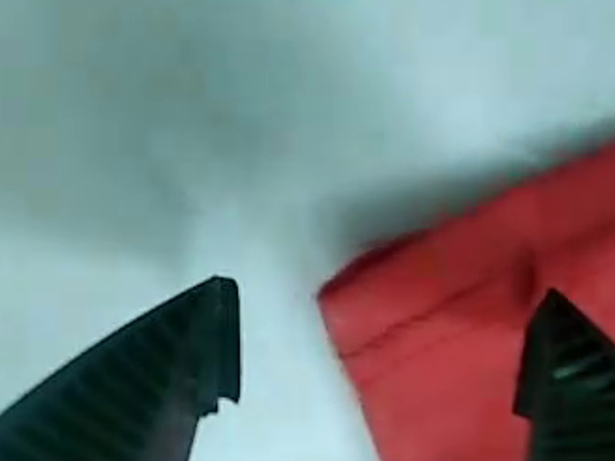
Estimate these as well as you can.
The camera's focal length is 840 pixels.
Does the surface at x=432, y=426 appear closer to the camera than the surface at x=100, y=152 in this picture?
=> no
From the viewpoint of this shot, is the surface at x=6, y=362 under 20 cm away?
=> yes
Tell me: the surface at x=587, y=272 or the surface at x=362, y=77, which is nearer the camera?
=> It's the surface at x=362, y=77.
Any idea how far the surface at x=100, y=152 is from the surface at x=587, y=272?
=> Around 8.5 cm, point to point.
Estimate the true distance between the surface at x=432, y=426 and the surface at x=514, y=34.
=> That's roughly 7.6 cm.
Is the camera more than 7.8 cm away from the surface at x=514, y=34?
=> yes
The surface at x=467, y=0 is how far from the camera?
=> It's 12.2 cm away.
